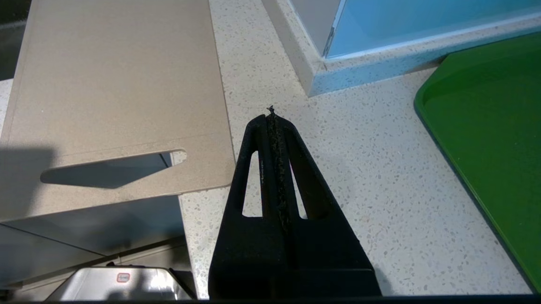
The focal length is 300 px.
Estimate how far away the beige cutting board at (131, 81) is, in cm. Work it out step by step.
True size ≈ 26.0 cm
Edge pixels: (9, 101), (218, 68)
Size in the image = √((218 - 9)² + (101 - 68)²) = 212 px
Depth = focal length · true size / size in the image = 300 · 26.0 / 212 = 36.8 cm
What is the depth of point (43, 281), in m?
1.117
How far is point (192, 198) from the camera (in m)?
0.309
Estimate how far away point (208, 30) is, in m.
0.418
